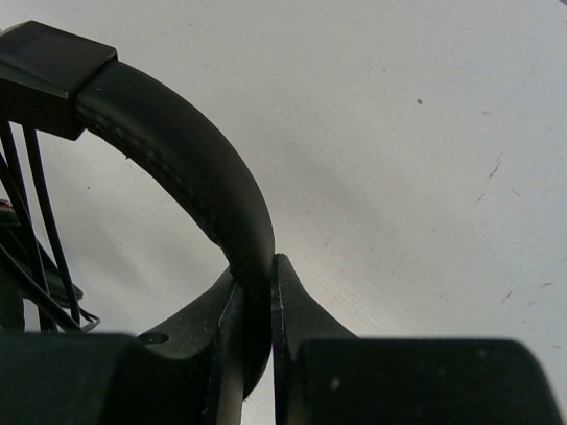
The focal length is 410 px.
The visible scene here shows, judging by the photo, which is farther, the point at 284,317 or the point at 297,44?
the point at 297,44

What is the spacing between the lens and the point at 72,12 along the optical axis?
0.518m

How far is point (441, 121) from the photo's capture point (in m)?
0.459

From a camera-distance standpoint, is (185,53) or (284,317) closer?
(284,317)

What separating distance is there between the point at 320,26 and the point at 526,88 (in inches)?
9.82

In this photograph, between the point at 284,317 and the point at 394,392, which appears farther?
the point at 284,317

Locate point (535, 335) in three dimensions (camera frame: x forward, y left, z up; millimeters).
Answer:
(397, -247, -121)

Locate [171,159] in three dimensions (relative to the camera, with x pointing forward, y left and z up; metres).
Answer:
(0.088, 0.024, 0.011)

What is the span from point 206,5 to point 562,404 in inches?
22.97

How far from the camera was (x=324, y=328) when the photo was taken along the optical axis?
0.076 meters

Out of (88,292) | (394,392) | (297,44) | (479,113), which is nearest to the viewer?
(394,392)

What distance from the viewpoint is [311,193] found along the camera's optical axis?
0.444m

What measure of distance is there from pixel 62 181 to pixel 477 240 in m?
0.458

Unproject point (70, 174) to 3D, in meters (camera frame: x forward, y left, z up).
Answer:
(0.461, 0.242, 0.043)

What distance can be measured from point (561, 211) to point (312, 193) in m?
0.262

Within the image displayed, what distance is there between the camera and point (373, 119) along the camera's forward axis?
1.518 ft

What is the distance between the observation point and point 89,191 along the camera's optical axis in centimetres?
45.5

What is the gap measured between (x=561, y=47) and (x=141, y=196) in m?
0.512

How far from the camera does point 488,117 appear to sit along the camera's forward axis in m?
0.458

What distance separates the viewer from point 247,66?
48.7cm

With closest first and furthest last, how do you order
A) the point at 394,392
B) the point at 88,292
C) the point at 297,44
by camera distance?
the point at 394,392 → the point at 88,292 → the point at 297,44

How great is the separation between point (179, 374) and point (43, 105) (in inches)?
2.52

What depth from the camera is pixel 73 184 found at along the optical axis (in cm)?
45.8
